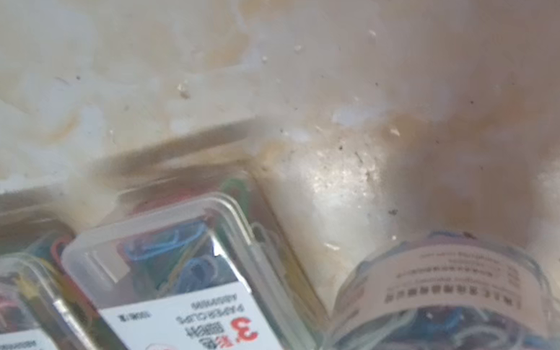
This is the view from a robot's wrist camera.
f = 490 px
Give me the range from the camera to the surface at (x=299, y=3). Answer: 0.129 meters
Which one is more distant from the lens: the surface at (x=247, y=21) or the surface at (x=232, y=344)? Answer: the surface at (x=232, y=344)
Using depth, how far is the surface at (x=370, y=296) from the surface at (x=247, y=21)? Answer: 0.077 meters
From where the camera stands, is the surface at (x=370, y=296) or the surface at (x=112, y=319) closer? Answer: the surface at (x=370, y=296)
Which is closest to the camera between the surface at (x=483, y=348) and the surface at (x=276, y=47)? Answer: the surface at (x=483, y=348)
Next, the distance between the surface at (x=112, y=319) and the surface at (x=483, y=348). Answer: 0.123 meters
